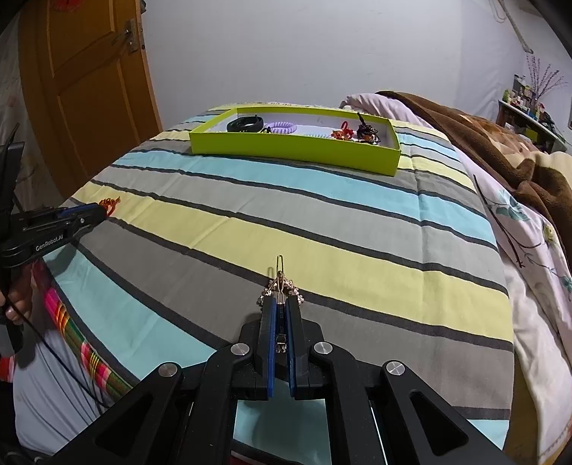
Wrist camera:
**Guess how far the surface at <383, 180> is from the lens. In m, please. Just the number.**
0.238

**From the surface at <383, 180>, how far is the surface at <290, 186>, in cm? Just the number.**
10.5

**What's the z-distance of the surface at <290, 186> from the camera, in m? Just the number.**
0.230

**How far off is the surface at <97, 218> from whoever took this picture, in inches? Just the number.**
7.8

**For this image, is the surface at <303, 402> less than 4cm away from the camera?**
no

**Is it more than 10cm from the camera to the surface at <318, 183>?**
yes

